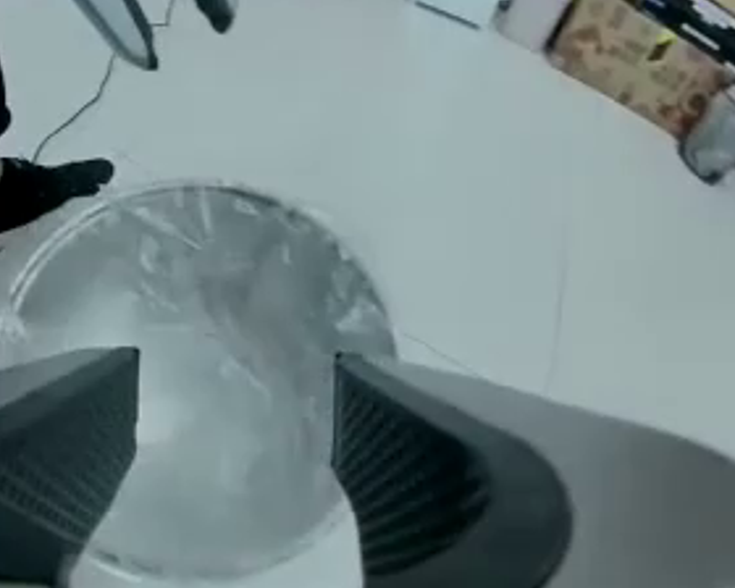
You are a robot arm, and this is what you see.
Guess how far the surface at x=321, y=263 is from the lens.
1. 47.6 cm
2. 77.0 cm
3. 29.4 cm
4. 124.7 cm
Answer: 3
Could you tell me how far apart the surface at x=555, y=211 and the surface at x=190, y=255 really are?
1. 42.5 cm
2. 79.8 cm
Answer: 2
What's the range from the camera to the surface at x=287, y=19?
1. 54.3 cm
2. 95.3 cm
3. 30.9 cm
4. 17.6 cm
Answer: 2
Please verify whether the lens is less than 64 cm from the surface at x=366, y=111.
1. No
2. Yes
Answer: 1
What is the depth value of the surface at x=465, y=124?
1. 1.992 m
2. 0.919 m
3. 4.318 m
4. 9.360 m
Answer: 2
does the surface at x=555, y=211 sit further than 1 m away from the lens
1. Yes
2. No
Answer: 2
